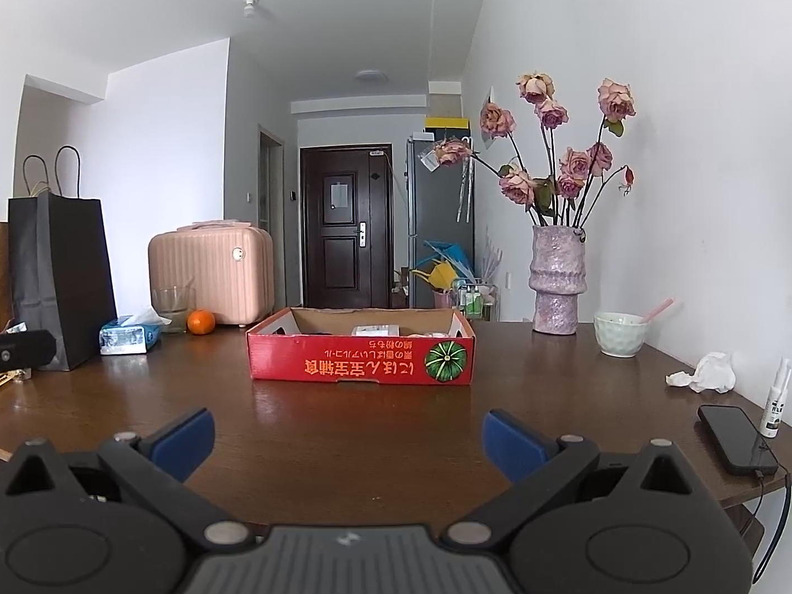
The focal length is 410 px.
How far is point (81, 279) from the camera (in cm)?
67.8
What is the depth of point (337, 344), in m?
0.570
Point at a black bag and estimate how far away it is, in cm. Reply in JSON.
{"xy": [60, 268], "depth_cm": 59.8}
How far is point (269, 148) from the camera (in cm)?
420.7
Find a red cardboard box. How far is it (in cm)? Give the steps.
Position in the image: (310, 345)
Opposite edges: (247, 345), (473, 347)
Apparent size = √((473 - 247)² + (347 - 345)²) = 226 px
Real size ≈ 32.1 cm
Distance = focal length · real size / apparent size = 410 · 32.1 / 226 = 58.2 cm
